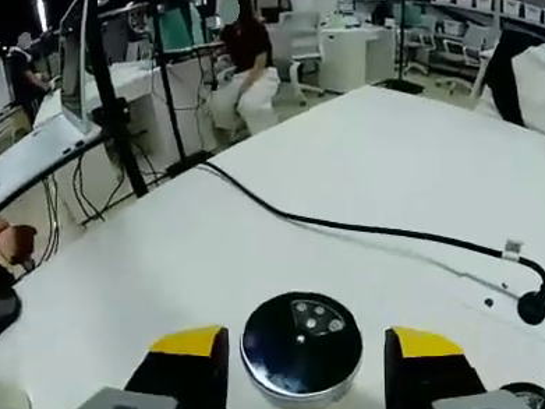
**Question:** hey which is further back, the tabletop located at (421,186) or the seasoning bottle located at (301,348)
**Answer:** tabletop

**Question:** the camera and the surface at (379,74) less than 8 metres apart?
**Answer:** yep

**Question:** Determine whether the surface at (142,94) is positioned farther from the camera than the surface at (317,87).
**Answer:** nope

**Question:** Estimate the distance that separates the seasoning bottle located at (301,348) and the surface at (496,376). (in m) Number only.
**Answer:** 0.20

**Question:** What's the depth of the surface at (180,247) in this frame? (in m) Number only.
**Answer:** 0.35

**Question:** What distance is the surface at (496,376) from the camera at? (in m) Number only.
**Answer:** 0.16

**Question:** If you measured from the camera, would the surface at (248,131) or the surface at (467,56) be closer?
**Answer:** surface at (248,131)

